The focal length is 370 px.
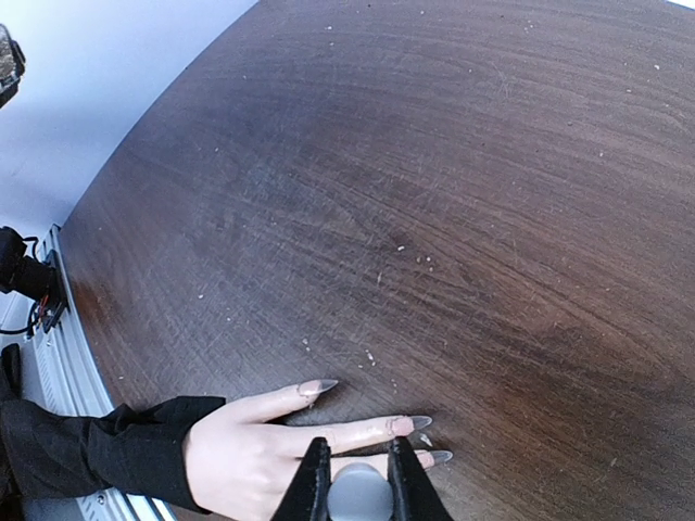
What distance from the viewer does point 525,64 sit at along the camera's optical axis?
0.279 m

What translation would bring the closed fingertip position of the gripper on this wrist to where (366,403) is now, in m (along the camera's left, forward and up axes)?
(-0.007, 0.118, -0.032)

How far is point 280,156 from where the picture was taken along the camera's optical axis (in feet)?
1.144

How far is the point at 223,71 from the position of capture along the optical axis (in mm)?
531

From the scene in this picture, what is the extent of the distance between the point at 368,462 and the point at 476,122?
26.7 cm

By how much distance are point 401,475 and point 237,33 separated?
2.519 feet

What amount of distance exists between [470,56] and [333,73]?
156 millimetres

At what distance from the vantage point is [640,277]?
0.171 m

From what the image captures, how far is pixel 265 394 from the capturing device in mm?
221

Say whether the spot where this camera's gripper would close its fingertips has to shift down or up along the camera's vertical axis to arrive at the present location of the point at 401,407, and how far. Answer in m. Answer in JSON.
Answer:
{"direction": "down", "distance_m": 0.032}

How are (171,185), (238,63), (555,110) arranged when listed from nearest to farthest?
(555,110)
(171,185)
(238,63)

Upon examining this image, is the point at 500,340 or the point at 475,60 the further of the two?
the point at 475,60

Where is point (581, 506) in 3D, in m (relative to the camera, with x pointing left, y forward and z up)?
(-0.118, 0.134, -0.128)

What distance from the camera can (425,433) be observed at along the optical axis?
0.617 ft

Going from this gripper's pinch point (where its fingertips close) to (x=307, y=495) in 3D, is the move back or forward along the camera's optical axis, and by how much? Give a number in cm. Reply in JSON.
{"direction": "back", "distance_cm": 2.9}

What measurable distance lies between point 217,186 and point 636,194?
0.380m

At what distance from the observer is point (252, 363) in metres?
0.255

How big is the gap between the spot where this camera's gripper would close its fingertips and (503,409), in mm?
120

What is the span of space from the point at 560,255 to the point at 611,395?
0.291 ft

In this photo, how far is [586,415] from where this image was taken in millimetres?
155

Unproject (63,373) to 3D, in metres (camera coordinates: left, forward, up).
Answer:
(0.370, 0.355, -0.148)

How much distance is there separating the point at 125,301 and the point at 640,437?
0.467 metres

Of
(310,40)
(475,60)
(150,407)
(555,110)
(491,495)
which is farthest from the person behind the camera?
(310,40)

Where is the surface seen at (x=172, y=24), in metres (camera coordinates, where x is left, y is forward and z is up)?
(0.387, 0.614, 0.502)

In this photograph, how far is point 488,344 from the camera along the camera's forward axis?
19.7 cm

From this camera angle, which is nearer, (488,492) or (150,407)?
(488,492)
